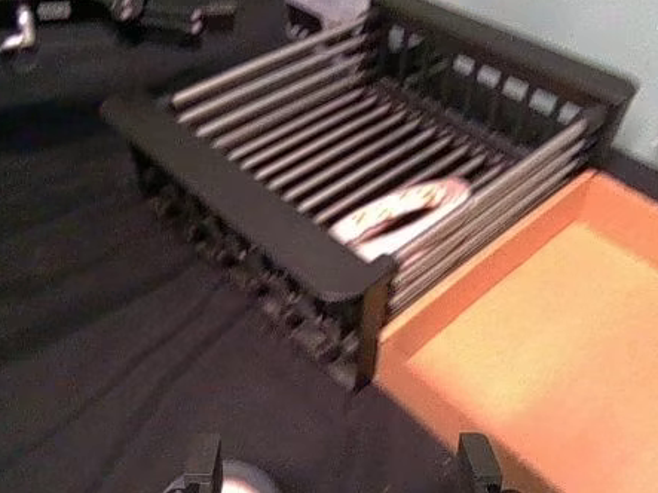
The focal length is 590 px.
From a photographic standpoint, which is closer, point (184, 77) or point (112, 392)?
point (112, 392)

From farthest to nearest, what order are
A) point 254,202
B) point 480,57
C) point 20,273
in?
point 480,57 > point 20,273 > point 254,202

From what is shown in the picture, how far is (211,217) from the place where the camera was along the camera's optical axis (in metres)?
0.377

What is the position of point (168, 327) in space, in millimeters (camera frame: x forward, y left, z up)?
(335, 93, -47)

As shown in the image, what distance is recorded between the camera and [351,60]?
0.480m

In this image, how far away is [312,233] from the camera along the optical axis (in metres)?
0.263

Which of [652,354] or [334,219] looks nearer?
[652,354]

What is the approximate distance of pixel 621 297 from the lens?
34.4cm

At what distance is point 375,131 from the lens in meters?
0.459

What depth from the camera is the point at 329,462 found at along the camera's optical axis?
275 millimetres

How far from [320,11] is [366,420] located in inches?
15.92

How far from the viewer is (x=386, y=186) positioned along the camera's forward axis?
0.421 m

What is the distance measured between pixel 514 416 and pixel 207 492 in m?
0.187

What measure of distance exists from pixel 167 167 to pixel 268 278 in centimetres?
8.6

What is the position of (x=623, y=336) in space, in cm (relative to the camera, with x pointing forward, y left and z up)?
(32.4, -16.3, -5.0)

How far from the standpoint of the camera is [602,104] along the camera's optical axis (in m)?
0.351

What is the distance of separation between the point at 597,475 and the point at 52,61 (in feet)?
1.881

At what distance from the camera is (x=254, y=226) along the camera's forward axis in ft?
0.879

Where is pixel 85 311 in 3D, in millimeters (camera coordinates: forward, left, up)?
(345, 146, -39)

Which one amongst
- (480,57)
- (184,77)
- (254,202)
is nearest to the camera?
(254,202)

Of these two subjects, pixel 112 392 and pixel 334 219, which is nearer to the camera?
pixel 112 392

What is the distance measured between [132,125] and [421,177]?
0.649ft

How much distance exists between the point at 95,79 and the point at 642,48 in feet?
1.499
